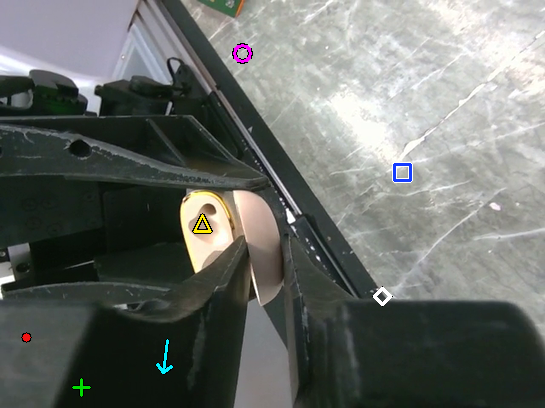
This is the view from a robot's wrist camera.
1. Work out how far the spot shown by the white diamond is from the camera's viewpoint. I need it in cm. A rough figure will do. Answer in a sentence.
The camera sees the spot shown by the white diamond at a depth of 35 cm.
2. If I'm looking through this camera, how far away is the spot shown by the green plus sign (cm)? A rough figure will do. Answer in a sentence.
From the viewpoint of this photo, the spot shown by the green plus sign is 3 cm away.
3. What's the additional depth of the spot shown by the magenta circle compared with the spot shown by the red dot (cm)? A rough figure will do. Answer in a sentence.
From the camera, the spot shown by the magenta circle is more distant than the spot shown by the red dot by 42 cm.
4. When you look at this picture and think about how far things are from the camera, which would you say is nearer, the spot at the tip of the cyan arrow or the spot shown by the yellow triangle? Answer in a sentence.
Between the spot at the tip of the cyan arrow and the spot shown by the yellow triangle, the one that comes first in depth is the spot at the tip of the cyan arrow.
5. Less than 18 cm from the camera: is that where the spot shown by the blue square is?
No
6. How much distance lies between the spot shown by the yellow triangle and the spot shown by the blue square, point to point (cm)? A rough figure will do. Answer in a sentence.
Measured point to point, the spot shown by the yellow triangle and the spot shown by the blue square are 23 cm apart.
